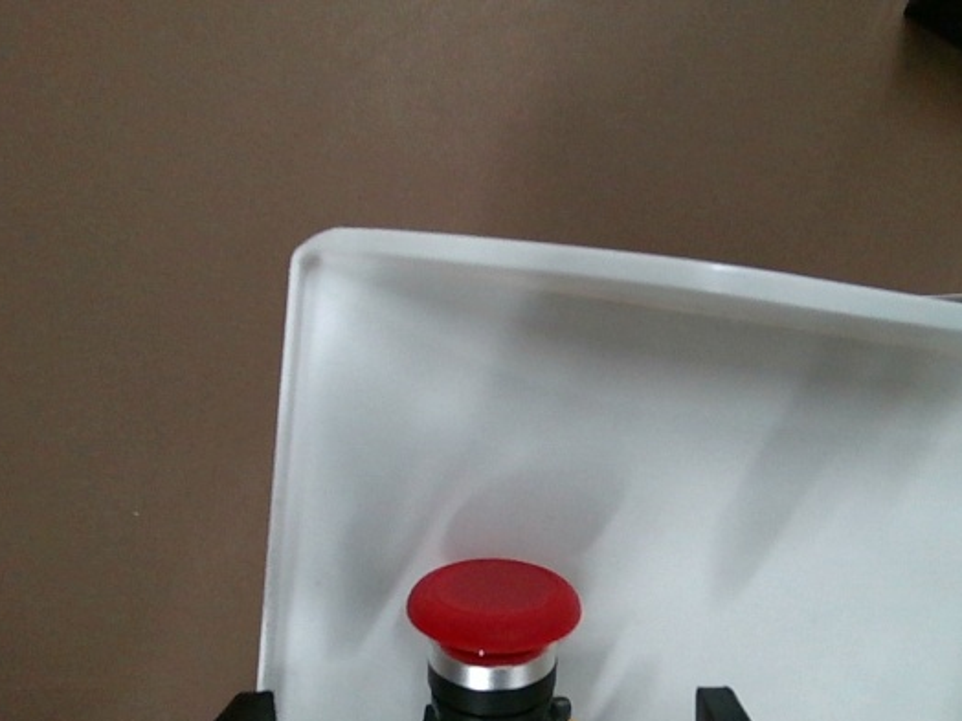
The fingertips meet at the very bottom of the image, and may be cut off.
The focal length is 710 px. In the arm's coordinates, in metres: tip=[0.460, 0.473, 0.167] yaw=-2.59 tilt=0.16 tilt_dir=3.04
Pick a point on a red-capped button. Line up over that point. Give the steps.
Red-capped button: at (491, 611)
Spot straight below the gripper: (486, 701)
Error right in the picture ~ 0.001 m
Error up in the picture ~ 0.021 m
Picture right, in the arm's axes = (cos(yaw), sin(yaw)) = (cos(-2.59), sin(-2.59)) = (-0.852, -0.524)
Picture up, in the arm's axes = (-sin(yaw), cos(yaw)) = (0.524, -0.852)
Move = error right * picture right + error up * picture up = 0.001 * (-0.852, -0.524) + 0.021 * (0.524, -0.852) = (0.010, -0.018) m
Target = tip + move = (0.460, 0.473) + (0.010, -0.018) = (0.470, 0.455) m
Distance to move = sqrt(0.010**2 + (-0.018)**2) = 0.021 m
Lined up to begin with (within 0.02 m)? 0.021 >= 0.02, so no
